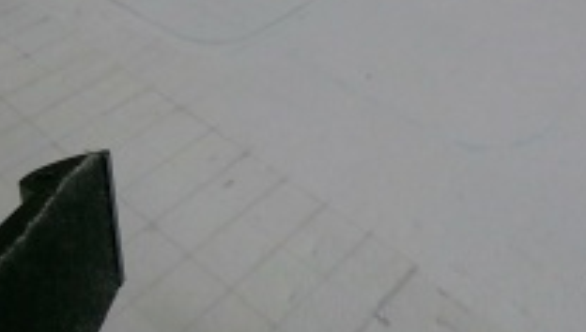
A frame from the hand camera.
I'm trying to figure out if point 328,108 or point 85,234 is closer to the camera. Which? Answer: Point 85,234.
Depth reading at point 345,26? No need to be exact. Answer: 30 cm.
Estimate the distance from the camera to point 449,68. No need to be exact. Answer: 28 cm.
So how far away from us is point 300,313 in this picture? No need to be exact. Answer: 19 cm.
